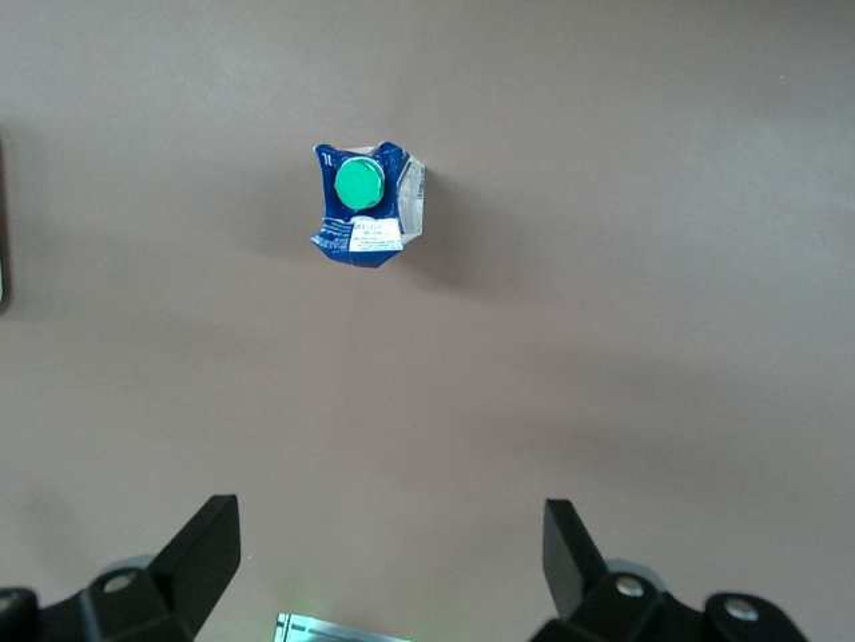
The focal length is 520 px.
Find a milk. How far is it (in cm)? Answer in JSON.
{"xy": [365, 202], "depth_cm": 33.5}
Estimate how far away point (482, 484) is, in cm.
60.3
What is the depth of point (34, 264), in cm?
56.5
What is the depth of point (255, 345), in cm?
57.5
